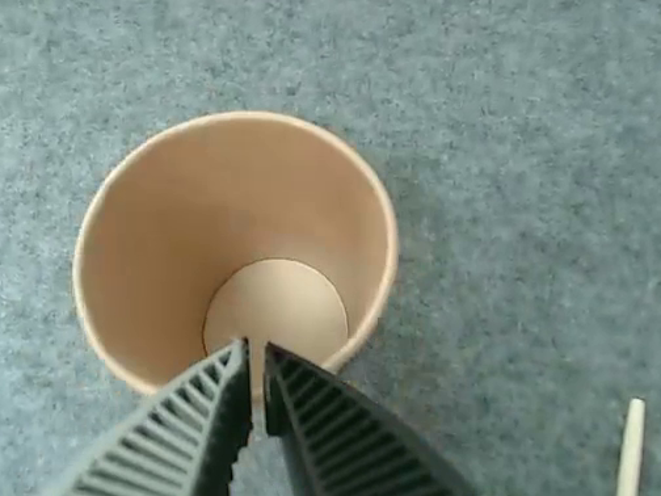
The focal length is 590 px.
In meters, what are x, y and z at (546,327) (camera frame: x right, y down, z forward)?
(0.091, 0.033, 0.255)

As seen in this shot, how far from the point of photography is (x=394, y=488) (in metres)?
0.088

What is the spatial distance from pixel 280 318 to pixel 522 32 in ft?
0.587

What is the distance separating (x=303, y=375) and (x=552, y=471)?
0.166 meters

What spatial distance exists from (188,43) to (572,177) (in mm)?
195

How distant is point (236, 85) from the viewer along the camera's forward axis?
0.951 ft

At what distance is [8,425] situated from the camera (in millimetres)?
242

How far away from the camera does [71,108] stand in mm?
287

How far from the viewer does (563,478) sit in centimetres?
23.9

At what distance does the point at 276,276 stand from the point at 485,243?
0.094 m

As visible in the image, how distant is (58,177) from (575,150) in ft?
0.780

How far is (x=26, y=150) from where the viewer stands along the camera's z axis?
0.912ft

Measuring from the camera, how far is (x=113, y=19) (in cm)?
30.4

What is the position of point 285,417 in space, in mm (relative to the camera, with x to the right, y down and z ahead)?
(-8, 31, 109)

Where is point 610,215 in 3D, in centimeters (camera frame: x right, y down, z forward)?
(12.2, -1.4, 26.7)

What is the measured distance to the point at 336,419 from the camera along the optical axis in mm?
104

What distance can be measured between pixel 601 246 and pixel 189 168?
0.180 m

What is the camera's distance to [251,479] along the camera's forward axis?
22.8 cm
